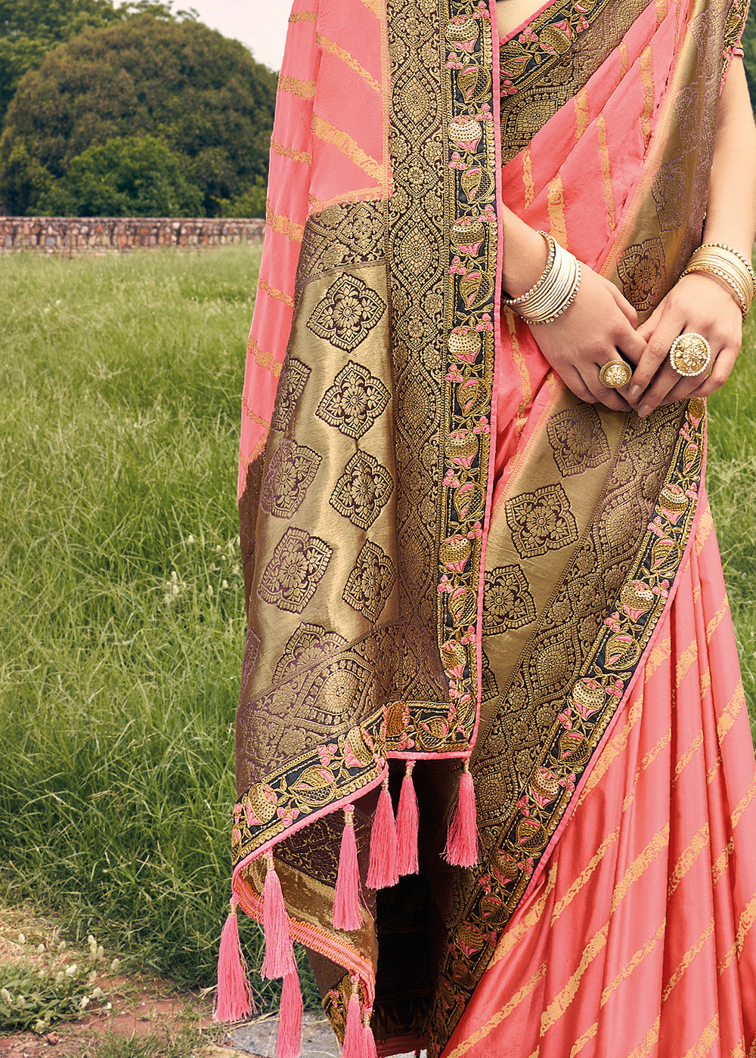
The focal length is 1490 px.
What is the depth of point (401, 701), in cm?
122.4
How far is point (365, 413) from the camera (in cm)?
118.3
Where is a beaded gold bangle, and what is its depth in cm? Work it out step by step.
Pixel: (549, 287)
Edges: (528, 323), (570, 253)
Span in the image = sqrt((570 - 528)**2 + (323 - 253)**2) = 82 px
Physical span ~ 6.5 cm
Distance = focal length * physical span / span in the image = 1490 * 6.5 / 82 = 118.1 cm
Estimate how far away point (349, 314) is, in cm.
118.3
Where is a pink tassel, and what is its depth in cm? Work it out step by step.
Pixel: (348, 878)
Edges: (346, 929), (349, 804)
Span in the image = sqrt((349 - 346)**2 + (929 - 804)**2) = 125 px
Physical span ~ 9.6 cm
Distance = focal length * physical span / span in the image = 1490 * 9.6 / 125 = 114.4 cm
